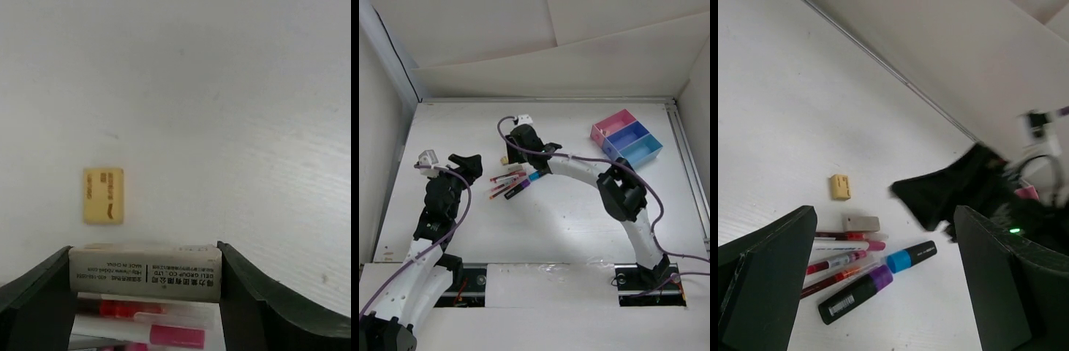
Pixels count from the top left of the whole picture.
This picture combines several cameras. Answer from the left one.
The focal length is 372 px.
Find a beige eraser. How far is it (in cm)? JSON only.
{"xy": [104, 196], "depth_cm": 21.1}
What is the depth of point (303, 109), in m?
0.205
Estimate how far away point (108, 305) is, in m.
0.215
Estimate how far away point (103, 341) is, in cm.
21.5
